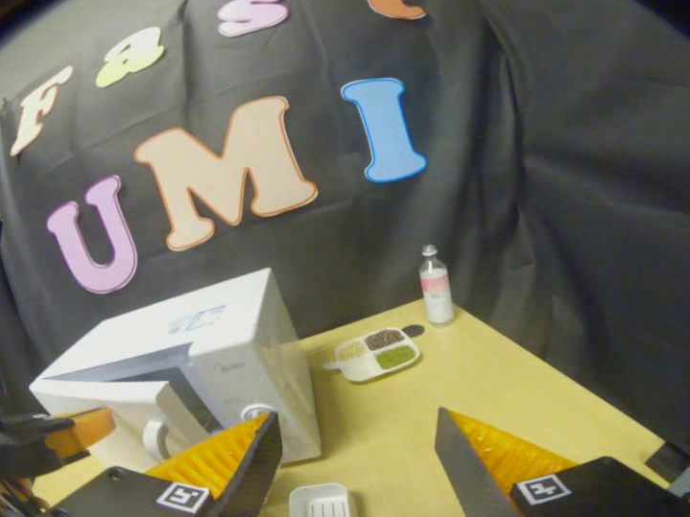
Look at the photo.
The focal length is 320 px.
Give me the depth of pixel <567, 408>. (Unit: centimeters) It's 29.0 centimeters away.
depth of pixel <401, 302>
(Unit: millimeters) That's 762 millimeters.
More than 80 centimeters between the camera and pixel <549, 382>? No.
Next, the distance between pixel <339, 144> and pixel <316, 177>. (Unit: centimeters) roughly 10.4 centimeters
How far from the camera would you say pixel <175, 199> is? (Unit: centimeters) 59.6 centimeters, roughly.
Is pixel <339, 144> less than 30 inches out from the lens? Yes.
